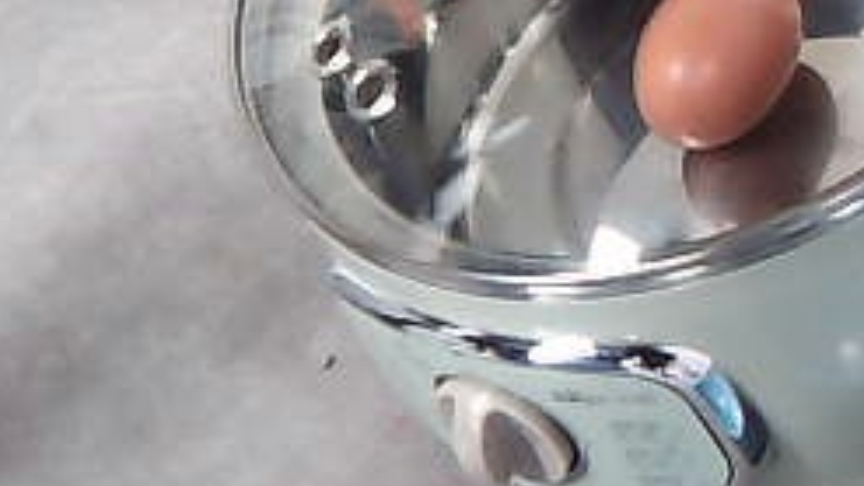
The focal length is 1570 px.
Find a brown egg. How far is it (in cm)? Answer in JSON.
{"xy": [718, 50], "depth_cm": 42.6}
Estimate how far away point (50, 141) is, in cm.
65.3
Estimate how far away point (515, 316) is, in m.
0.346
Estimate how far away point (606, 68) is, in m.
0.487
